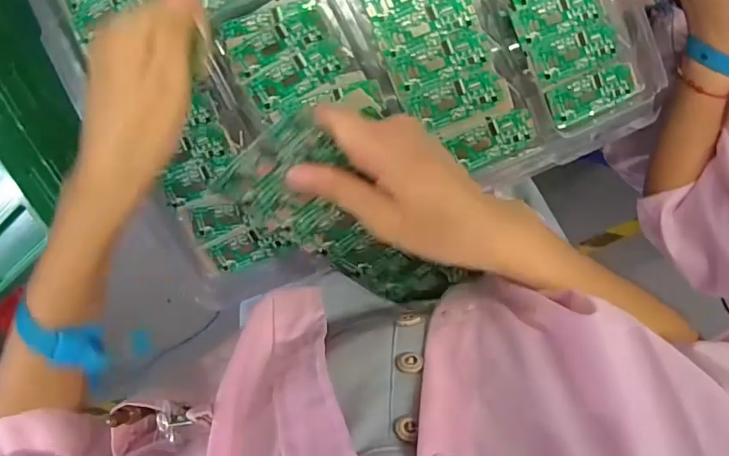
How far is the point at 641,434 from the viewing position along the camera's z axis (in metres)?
0.174

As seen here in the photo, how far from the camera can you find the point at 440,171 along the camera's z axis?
0.252m

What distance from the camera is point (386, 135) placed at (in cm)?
24.8

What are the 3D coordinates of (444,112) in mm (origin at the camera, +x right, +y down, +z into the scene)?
(56, -80, 362)

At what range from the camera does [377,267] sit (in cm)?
32.0

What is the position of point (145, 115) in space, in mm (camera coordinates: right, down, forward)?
(-94, -48, 213)

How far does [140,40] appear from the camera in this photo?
0.665 ft

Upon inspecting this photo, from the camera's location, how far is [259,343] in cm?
26.7

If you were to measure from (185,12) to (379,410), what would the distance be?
19.2 centimetres

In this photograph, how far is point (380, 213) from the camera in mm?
252

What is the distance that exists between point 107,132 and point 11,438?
0.623ft

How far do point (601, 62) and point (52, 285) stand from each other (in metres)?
0.380

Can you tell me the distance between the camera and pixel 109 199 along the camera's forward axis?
8.71 inches

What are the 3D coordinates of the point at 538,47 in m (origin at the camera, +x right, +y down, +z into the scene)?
(0.125, -0.125, 0.347)

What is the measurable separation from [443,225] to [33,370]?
0.235m

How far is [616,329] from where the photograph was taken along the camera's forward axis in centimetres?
21.4
